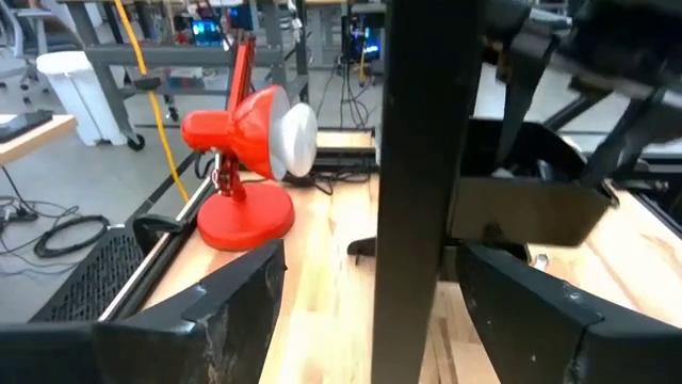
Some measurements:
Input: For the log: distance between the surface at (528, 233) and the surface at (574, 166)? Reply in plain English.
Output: A string stretched from the surface at (528, 233) to the surface at (574, 166) would measure 0.06 m.
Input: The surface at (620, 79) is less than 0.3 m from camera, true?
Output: Yes
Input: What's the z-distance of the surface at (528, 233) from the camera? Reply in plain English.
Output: The distance from the camera to the surface at (528, 233) is 0.23 m.
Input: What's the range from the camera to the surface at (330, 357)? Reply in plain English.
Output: Along the camera's viewing axis, the surface at (330, 357) is 0.35 m out.
